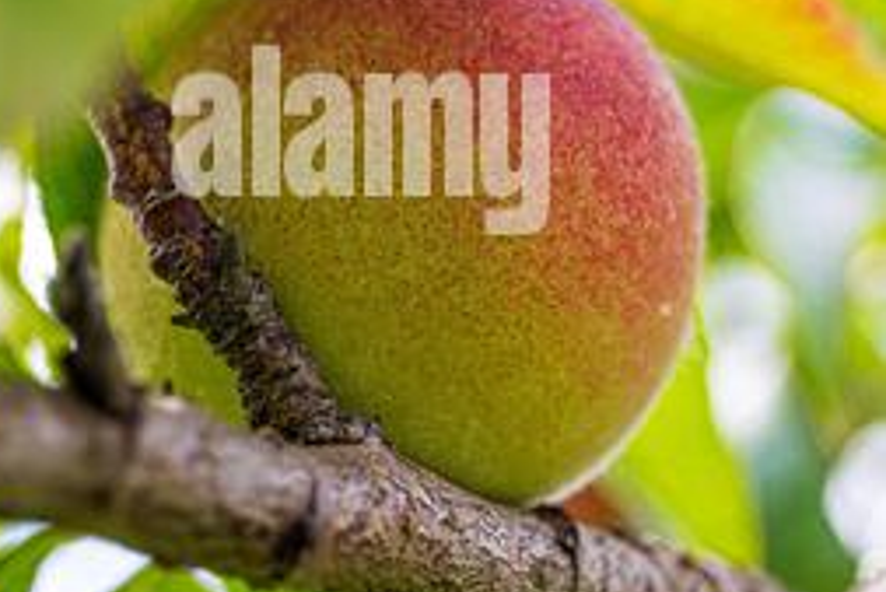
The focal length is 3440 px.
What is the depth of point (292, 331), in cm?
37.6
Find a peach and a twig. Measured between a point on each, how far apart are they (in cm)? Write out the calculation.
Peach: pixel (432, 260), depth ≈ 37.5 cm
Twig: pixel (215, 278), depth ≈ 37.0 cm
Difference across the image ≈ 2.3 cm
Depth difference = 37.5 - 37.0 = 0.5 cm
Total distance = √(difference across the image² + depth difference²) = √(2.3² + 0.5²) = 2.4 cm
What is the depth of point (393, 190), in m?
0.376
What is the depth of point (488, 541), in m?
0.369
